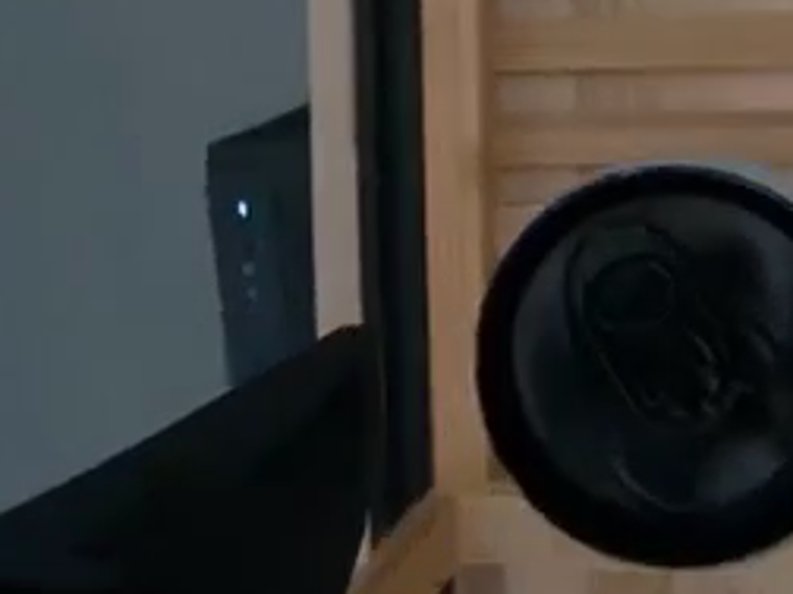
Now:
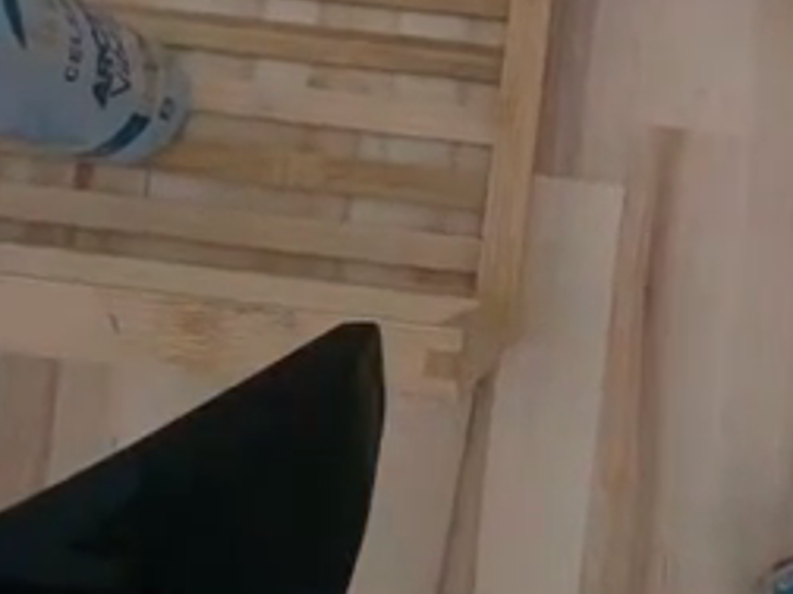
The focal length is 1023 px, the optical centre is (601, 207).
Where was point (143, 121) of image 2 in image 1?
out of view
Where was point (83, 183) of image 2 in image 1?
hidden
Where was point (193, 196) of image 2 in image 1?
out of view
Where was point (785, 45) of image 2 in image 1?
out of view
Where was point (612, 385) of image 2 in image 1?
out of view
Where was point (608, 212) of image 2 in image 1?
out of view
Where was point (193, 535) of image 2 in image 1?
on the gripper
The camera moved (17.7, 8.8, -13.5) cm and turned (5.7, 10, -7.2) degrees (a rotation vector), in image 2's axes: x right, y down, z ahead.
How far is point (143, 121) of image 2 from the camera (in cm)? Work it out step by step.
In image 1: out of view, so can't triangulate
Estimated depth ≈ 39.1 cm
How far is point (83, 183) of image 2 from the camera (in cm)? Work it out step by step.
In image 1: hidden, so can't triangulate
Estimated depth ≈ 42.5 cm
